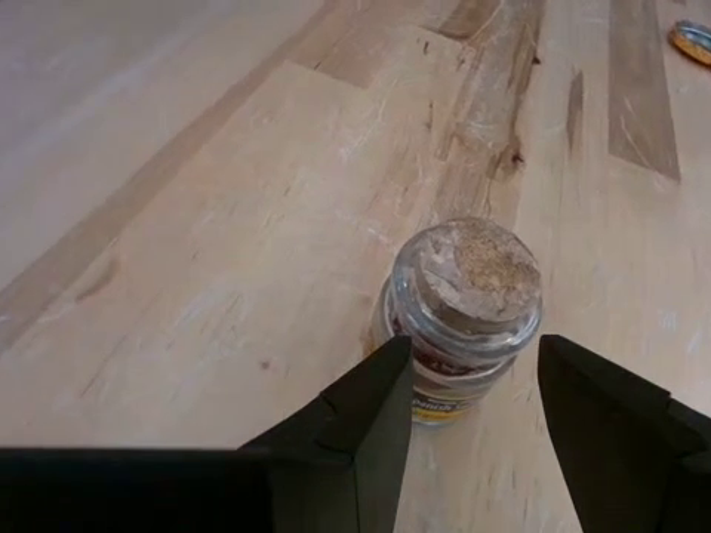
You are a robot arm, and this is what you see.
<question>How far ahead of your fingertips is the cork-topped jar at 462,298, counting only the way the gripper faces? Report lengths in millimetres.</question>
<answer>10 mm</answer>
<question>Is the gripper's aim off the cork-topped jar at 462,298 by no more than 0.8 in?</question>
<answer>yes</answer>
